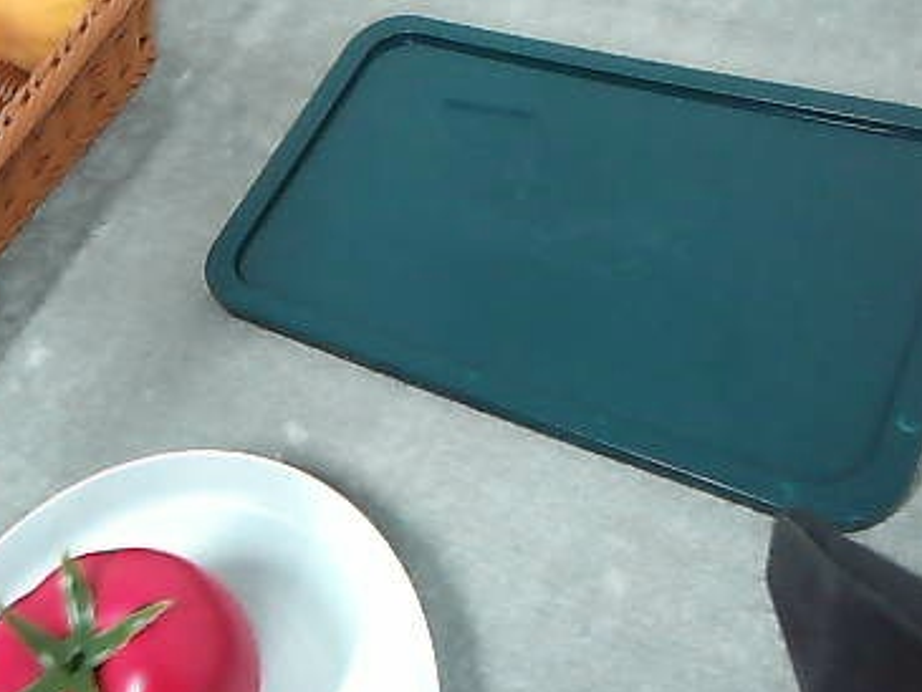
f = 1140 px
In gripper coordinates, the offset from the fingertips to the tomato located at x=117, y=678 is 65 mm to the left, 146 mm down and 151 mm forward.
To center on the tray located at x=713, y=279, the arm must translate right.
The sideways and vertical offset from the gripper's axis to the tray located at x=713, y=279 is 127 mm to the right and 72 mm down.
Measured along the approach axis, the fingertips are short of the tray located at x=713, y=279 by 265 mm.
